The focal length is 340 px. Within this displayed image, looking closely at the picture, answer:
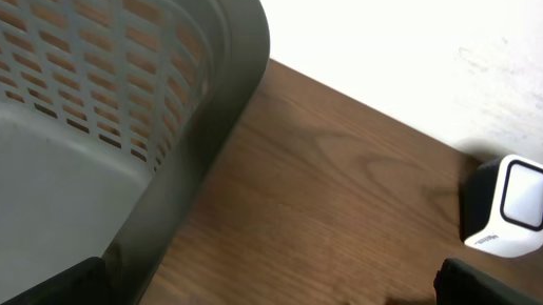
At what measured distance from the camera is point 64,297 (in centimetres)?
7.7

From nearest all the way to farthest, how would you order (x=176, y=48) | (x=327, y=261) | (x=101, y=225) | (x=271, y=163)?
(x=176, y=48)
(x=101, y=225)
(x=327, y=261)
(x=271, y=163)

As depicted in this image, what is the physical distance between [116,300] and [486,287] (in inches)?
3.79

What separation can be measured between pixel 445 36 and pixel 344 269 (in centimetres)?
30.4

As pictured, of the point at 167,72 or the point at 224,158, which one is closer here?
the point at 167,72

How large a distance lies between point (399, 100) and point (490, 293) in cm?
47.7

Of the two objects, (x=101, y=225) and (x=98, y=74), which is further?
(x=101, y=225)

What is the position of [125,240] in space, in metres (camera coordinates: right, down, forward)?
(-0.048, 0.029, 0.110)

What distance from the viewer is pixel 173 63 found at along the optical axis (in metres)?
0.223

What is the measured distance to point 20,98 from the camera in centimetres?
35.4

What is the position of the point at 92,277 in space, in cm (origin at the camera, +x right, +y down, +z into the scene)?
(-4.7, 3.3, 8.8)

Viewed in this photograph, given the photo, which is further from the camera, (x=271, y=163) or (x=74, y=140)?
(x=271, y=163)

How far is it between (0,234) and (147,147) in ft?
0.533

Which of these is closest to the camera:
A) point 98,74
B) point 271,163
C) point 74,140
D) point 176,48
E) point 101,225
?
point 176,48

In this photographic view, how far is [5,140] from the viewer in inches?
14.26

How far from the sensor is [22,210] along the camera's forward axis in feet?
1.116

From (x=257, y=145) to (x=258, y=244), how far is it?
0.129 m

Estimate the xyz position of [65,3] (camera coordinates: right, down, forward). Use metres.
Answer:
(-0.132, -0.096, 0.218)

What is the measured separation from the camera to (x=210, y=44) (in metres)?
0.181

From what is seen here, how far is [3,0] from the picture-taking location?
233 millimetres

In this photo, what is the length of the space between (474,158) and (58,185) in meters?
0.593

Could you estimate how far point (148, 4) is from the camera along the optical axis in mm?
195

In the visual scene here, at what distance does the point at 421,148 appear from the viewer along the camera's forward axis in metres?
0.530
